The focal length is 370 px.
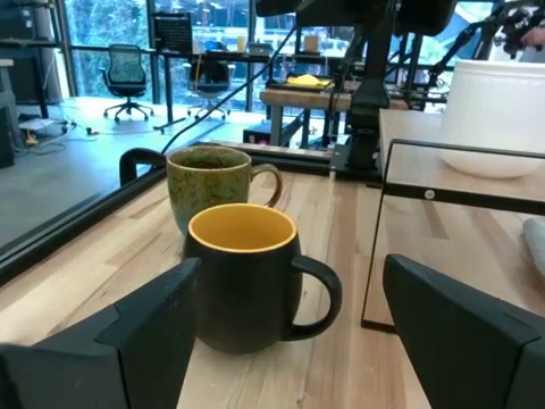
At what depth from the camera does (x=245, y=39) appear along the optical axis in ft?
13.758

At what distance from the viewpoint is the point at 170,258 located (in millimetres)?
448

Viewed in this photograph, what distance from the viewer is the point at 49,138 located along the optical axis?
3.855 meters

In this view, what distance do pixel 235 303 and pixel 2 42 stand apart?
4.367 metres

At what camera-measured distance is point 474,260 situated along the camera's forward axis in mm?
492

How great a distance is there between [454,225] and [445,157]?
0.286 m

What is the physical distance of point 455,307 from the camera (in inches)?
2.92

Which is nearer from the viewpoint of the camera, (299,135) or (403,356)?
(403,356)

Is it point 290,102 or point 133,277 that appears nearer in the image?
point 133,277

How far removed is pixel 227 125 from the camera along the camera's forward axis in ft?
14.518

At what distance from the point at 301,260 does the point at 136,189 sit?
0.431 m

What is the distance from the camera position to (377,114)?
67.9cm

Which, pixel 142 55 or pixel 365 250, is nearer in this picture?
pixel 365 250

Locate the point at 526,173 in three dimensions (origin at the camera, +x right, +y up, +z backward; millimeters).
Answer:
(223, 27, -330)

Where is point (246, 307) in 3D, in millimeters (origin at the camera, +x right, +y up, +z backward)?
(-20, -78, -276)

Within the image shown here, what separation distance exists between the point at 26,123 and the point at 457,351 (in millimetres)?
4455

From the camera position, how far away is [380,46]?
2.088 ft
